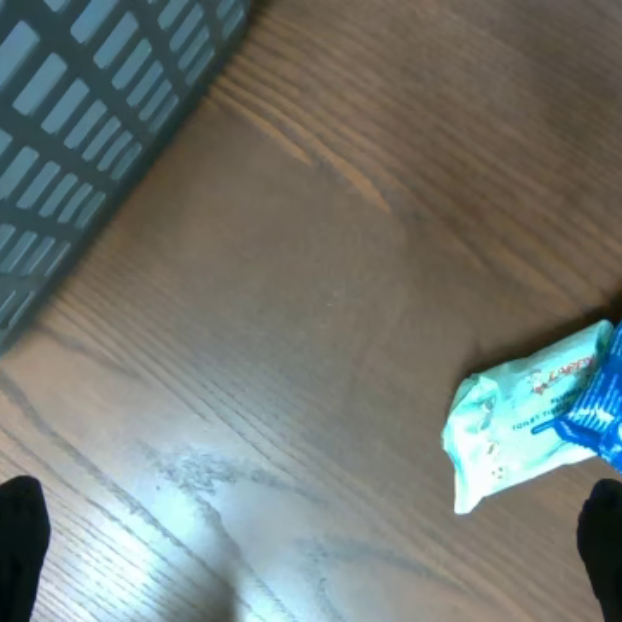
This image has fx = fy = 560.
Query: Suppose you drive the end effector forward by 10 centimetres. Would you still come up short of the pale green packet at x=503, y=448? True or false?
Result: true
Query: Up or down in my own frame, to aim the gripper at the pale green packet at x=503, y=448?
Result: down
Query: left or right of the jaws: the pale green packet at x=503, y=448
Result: right
